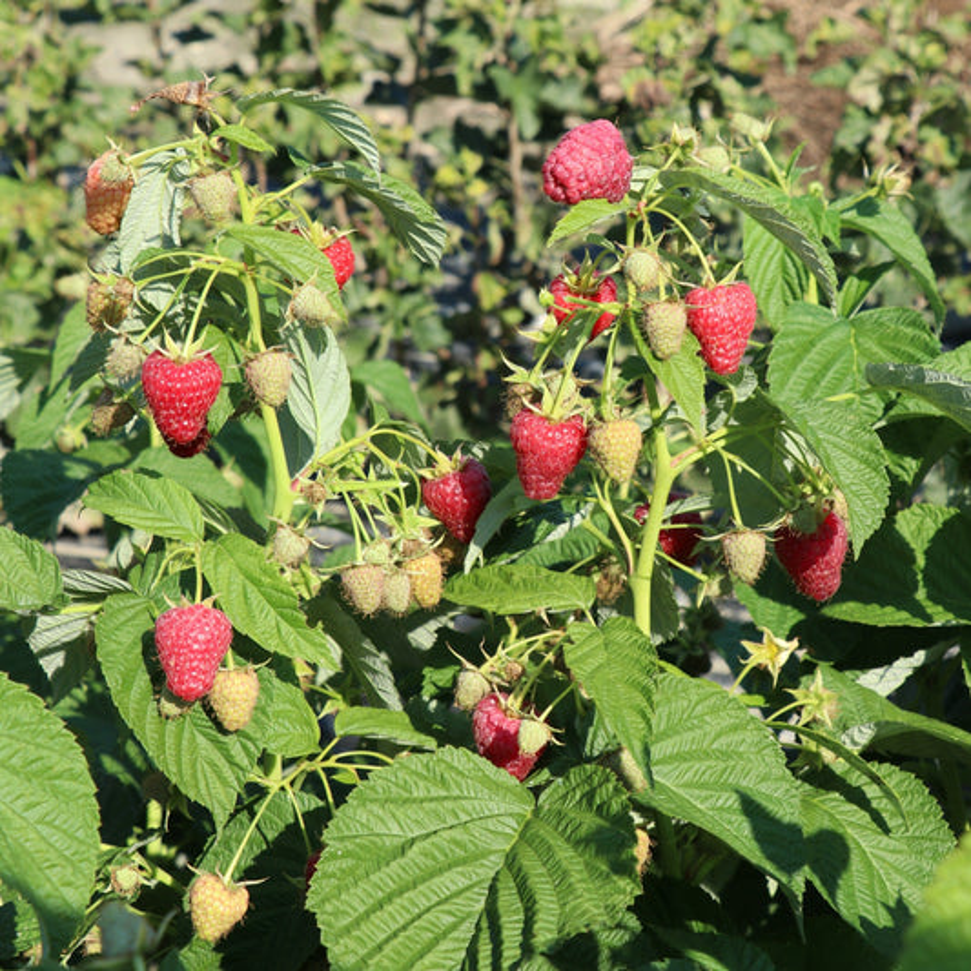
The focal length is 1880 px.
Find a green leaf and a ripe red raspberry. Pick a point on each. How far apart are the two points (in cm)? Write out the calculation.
Green leaf: at (163, 736), depth ≈ 52.9 cm
Ripe red raspberry: at (192, 647), depth ≈ 50.4 cm
Gap across the image ≈ 3.0 cm
Depth gap = 52.9 - 50.4 = 2.5 cm
Straight-line distance = √(gap across the image² + depth gap²) = √(3.0² + 2.5²) = 3.9 cm
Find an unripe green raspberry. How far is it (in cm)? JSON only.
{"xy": [664, 327], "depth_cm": 49.4}
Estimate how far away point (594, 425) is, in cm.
51.6
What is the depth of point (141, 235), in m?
0.569
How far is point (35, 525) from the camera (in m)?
0.689
